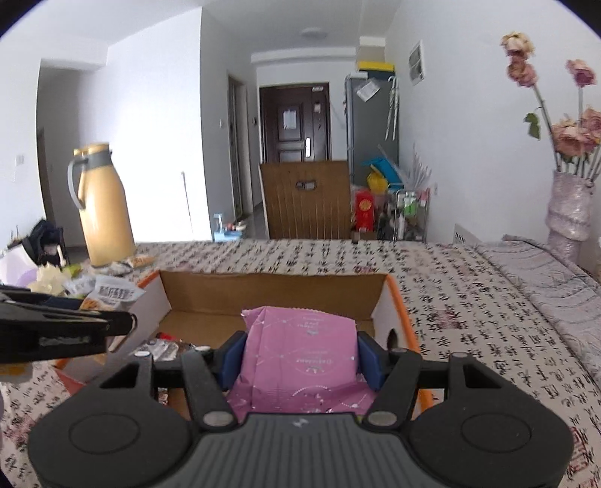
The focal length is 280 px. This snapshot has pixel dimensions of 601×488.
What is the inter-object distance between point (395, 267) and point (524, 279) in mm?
275

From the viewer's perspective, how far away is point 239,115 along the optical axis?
3.530 meters

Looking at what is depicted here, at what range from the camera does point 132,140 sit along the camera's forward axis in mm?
2416

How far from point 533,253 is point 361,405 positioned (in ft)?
2.245

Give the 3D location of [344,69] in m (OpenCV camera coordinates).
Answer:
(0.708, -3.333, 3.693)

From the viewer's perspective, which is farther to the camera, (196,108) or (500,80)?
(196,108)

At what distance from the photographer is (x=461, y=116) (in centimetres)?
115.7

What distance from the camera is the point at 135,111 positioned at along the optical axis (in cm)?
227.1

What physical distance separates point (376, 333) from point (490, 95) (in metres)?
1.219

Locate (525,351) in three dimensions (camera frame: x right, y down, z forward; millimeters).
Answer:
(295, 106, 268)

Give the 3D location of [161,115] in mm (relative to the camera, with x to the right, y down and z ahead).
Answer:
(-1449, -1610, 2303)

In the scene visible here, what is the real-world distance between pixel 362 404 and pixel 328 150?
4.791 meters

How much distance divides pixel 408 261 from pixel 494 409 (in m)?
0.528

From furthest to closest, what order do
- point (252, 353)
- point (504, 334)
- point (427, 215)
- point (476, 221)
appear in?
point (427, 215), point (476, 221), point (504, 334), point (252, 353)

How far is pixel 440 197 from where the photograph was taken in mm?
1632

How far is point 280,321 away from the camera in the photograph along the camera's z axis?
132 mm

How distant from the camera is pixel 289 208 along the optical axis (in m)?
1.171

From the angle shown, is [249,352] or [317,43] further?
[317,43]

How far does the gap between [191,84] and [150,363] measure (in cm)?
300.6

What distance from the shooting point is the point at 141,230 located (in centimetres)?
286.6

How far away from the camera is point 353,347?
12.1cm

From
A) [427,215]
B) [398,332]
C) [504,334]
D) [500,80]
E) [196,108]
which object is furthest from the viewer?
[196,108]

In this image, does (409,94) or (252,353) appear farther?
(409,94)
